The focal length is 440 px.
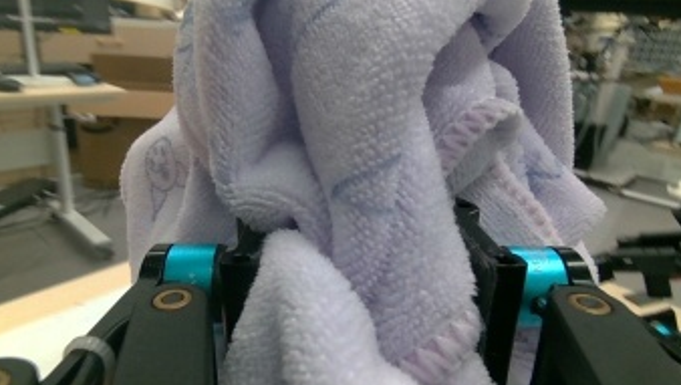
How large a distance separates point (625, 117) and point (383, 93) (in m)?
3.972

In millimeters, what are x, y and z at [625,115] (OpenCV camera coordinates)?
(2077, -558, 3350)

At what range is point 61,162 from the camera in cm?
170.8

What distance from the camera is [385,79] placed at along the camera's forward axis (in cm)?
7.3

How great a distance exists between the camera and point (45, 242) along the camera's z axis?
5.436ft

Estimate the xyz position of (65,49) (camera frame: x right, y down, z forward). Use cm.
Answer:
(-143.4, -74.7, 219.5)

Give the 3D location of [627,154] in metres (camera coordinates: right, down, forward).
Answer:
(2.469, -0.327, 3.946)

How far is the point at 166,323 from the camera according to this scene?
0.208 ft

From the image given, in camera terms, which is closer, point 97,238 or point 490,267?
point 490,267

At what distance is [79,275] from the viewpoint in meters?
1.487

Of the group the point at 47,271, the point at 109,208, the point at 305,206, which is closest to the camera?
the point at 305,206

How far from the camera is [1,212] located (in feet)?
5.916

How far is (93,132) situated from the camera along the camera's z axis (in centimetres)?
211.8

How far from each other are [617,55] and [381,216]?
13.124 ft

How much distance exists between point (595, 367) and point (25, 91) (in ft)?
5.256

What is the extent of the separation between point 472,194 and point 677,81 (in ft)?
11.643

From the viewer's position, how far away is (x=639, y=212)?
8.780ft

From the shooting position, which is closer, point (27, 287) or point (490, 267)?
point (490, 267)

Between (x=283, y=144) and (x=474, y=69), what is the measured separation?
44 millimetres

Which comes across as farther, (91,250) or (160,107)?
(160,107)

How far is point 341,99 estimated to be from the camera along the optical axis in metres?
0.074

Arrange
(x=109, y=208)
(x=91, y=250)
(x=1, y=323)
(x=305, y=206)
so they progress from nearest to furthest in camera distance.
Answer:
1. (x=305, y=206)
2. (x=1, y=323)
3. (x=91, y=250)
4. (x=109, y=208)
